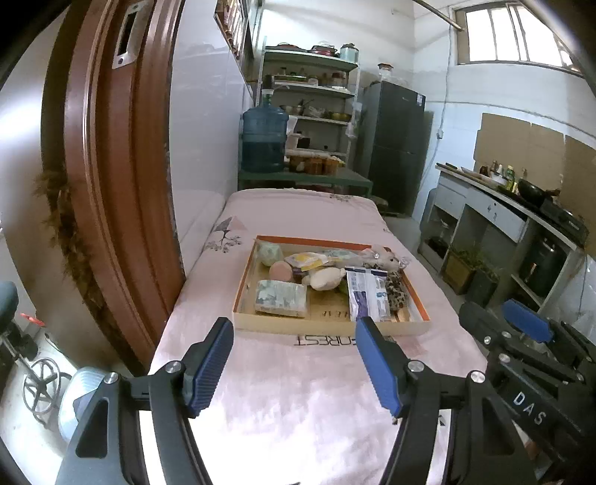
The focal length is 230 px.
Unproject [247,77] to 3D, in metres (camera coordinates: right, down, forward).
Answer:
(-0.488, -1.861, 1.744)

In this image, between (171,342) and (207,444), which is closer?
(207,444)

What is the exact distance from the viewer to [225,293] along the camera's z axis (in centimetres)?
36.6

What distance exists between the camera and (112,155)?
0.603 ft

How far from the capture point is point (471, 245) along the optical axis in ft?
4.23

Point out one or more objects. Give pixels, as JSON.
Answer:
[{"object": "blue water jug", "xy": [265, 137]}]

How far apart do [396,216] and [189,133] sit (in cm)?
251.9

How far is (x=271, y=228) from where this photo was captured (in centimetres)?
59.2

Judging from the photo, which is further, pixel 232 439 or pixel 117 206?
pixel 117 206

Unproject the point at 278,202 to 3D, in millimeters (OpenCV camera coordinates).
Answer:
(-58, -194, 749)

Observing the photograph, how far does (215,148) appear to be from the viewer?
582 mm

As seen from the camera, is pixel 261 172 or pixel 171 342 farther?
pixel 261 172

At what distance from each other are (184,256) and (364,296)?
321mm

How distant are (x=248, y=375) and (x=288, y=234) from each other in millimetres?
382

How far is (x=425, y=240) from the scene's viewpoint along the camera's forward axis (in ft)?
5.49

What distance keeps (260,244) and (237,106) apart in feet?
2.84

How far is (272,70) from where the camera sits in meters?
1.84

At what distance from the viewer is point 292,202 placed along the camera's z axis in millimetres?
756
